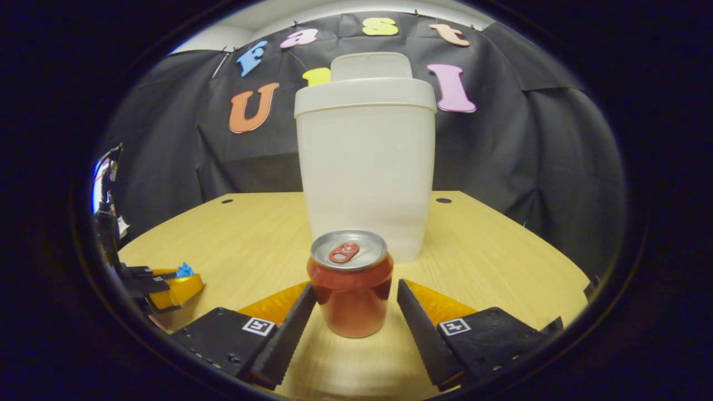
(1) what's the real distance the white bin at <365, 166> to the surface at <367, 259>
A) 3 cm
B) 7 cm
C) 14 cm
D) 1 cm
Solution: C)
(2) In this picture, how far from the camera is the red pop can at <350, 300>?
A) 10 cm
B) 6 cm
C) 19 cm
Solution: A)
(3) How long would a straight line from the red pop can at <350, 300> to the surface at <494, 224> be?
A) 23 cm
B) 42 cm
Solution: B)
